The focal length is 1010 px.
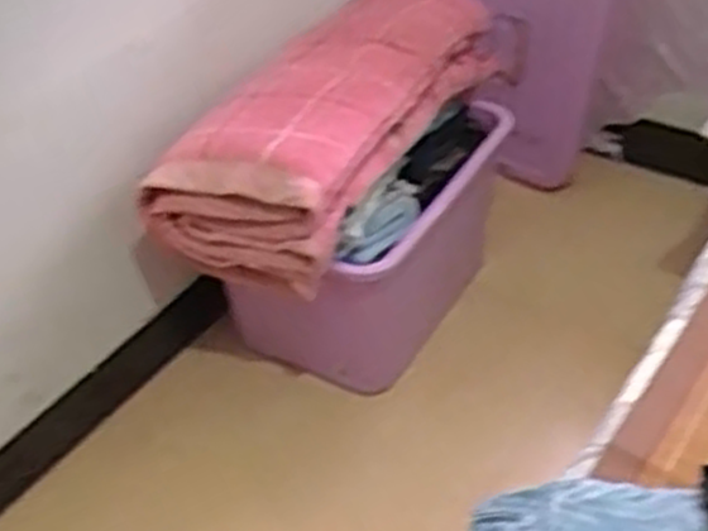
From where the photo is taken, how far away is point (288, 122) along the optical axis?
4.612 feet

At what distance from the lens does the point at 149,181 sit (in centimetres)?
143.1

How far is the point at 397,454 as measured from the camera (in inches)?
64.23

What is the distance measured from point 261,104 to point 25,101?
329mm

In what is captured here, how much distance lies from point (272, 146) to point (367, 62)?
259 mm

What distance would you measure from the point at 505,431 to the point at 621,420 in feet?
1.78

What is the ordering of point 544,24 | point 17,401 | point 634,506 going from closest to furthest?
point 634,506 → point 17,401 → point 544,24

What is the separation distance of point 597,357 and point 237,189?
2.421 feet

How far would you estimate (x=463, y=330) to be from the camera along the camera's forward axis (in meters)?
1.83

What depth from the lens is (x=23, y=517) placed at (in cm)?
155.0

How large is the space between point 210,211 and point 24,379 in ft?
1.33

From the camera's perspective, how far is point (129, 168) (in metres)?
1.64

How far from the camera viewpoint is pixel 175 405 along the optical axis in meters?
1.72

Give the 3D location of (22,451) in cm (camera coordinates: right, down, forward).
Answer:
(-51.7, 29.0, 157.1)

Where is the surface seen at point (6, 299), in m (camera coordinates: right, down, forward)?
(-0.501, 0.048, 1.455)

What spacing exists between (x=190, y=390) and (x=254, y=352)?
0.625ft

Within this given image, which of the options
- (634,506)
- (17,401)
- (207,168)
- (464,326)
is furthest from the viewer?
(464,326)

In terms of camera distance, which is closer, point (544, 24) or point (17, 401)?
point (17, 401)

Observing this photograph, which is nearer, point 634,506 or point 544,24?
point 634,506

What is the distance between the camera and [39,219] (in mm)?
1469

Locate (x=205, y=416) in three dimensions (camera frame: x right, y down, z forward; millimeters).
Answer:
(-251, 255, 1703)

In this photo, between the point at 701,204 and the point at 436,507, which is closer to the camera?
the point at 436,507

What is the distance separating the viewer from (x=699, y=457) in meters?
1.03
